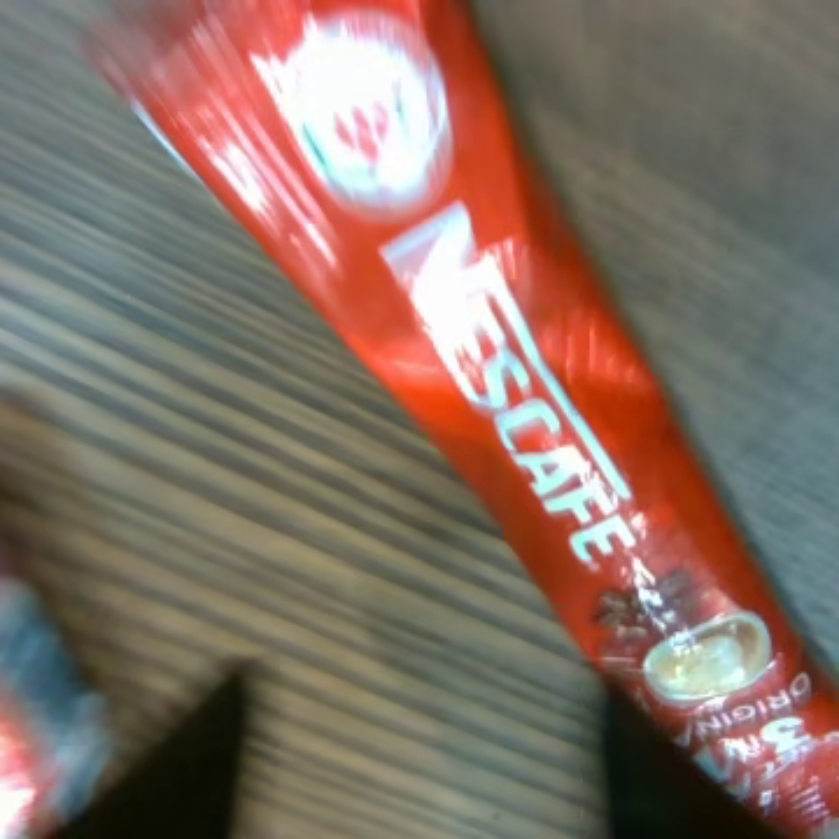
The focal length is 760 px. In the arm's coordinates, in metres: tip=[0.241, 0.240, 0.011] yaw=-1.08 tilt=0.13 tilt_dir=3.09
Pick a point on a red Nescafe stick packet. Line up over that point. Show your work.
Red Nescafe stick packet: at (322, 101)
Going straight down, the gripper lands at: (432, 561)
Offset right in the image ≈ -0.010 m
Offset up in the image ≈ 0.068 m
Image right, in the arm's axes = (cos(yaw), sin(yaw)) = (cos(-1.08), sin(-1.08)) = (0.471, -0.882)
Image up, in the arm's axes = (-sin(yaw), cos(yaw)) = (0.882, 0.471)
Move = offset right * image right + offset up * image up = -0.010 * (0.471, -0.882) + 0.068 * (0.882, 0.471) = (0.055, 0.041) m
Goal = tip + move = (0.241, 0.240) + (0.055, 0.041) = (0.296, 0.281) m
Distance to move = sqrt(0.055^2 + 0.041^2) = 0.069 m
Lined up already (within 0.02 m)? 0.069 >= 0.02, so no
